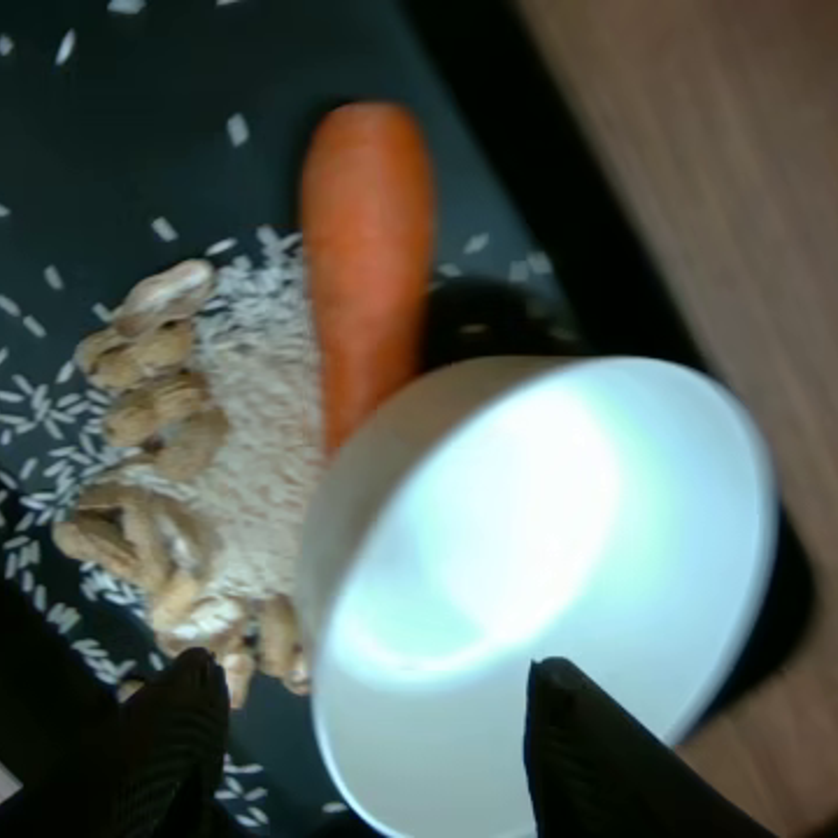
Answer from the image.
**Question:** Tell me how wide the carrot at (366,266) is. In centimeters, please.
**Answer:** Looks like 3.0 cm.

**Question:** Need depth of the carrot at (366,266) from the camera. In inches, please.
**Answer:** Roughly 7.1 in from the viewpoint.

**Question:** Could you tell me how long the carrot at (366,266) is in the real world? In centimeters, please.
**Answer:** Probably 7.3 cm.

